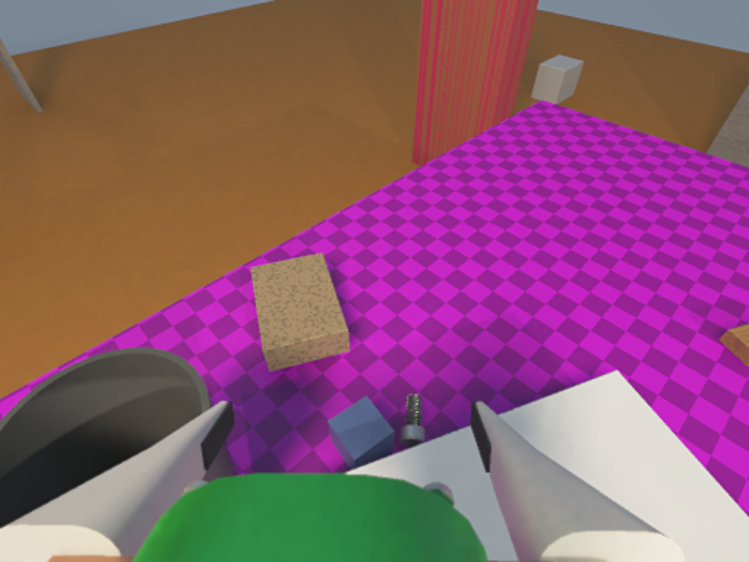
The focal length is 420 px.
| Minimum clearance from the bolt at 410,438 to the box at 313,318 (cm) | 5.6 centimetres |
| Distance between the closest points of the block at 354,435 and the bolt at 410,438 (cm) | 0.5 centimetres |
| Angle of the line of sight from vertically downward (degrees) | 44 degrees |
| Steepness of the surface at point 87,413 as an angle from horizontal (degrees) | 83 degrees |
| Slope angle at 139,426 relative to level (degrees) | 83 degrees |
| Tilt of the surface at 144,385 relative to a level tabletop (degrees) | 83 degrees |
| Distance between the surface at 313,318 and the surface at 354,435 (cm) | 9.0 centimetres |
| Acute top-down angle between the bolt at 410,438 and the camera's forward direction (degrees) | 5 degrees |
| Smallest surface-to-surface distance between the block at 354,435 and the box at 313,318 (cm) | 5.2 centimetres |
